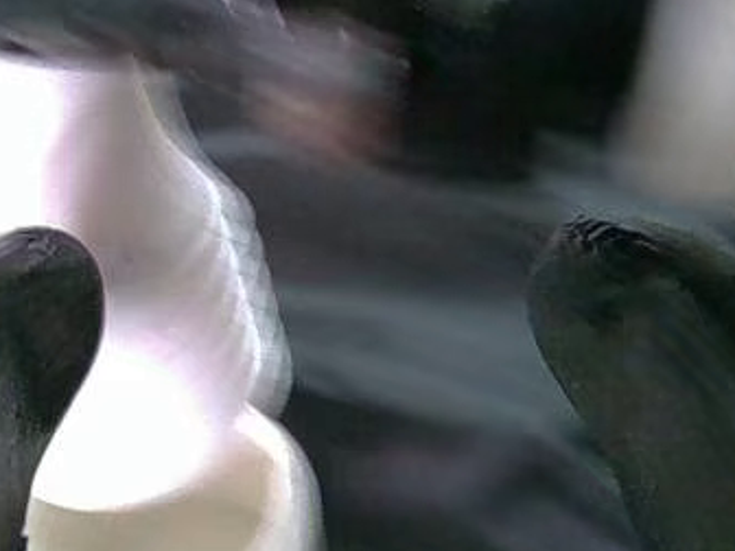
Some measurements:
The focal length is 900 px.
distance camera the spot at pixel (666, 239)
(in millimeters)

87 millimeters

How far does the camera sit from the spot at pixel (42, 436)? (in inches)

3.3 inches

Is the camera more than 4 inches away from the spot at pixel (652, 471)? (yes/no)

no

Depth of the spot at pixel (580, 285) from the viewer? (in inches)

3.7 inches

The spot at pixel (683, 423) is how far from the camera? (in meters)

0.076 meters

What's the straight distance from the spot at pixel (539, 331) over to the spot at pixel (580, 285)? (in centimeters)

1.3 centimeters

